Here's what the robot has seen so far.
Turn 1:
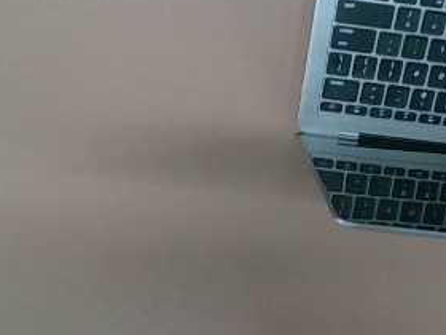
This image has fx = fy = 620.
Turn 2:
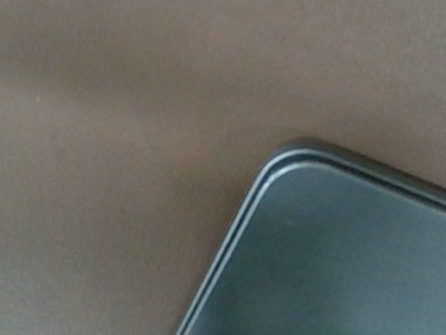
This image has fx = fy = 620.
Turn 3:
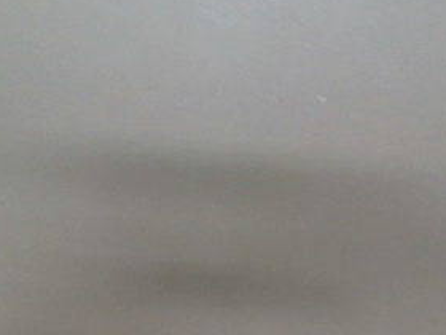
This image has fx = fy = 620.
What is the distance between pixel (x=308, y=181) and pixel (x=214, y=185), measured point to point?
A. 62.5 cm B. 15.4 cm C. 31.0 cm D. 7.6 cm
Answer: D.
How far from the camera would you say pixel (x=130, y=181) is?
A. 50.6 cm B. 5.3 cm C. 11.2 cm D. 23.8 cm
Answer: A.
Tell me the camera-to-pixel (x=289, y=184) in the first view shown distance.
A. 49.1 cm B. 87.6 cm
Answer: A.
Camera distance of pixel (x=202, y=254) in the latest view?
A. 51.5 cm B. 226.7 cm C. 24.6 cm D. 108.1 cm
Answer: A.
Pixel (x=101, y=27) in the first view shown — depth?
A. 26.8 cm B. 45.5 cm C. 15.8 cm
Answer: B.
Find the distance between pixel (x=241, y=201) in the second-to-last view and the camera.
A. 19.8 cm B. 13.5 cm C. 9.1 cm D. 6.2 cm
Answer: B.
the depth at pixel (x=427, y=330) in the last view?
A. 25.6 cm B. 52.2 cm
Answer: B.
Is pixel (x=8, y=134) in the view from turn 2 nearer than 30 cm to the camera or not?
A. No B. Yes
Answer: B.
